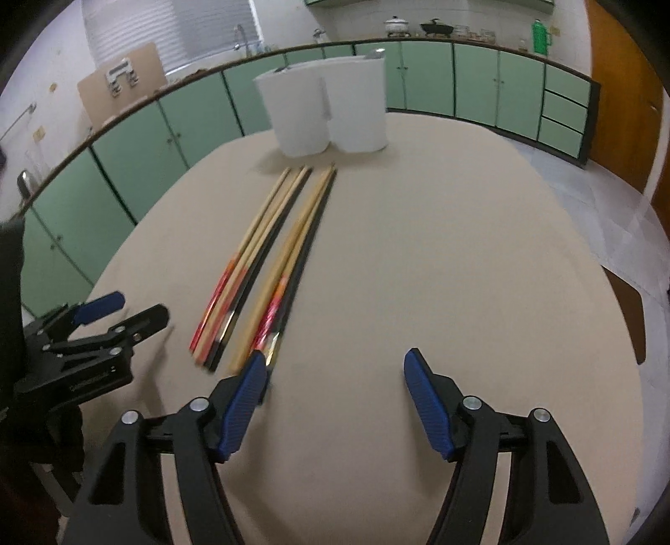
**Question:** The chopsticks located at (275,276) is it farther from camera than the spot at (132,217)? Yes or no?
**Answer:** no

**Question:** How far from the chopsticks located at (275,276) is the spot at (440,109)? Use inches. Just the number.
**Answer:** 90.8

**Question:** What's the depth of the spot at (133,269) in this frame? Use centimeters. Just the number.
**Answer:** 22.7

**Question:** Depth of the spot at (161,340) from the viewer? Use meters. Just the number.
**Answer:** 0.158

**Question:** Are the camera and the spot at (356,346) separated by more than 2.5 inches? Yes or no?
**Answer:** yes

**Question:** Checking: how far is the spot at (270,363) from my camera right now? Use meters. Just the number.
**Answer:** 0.137

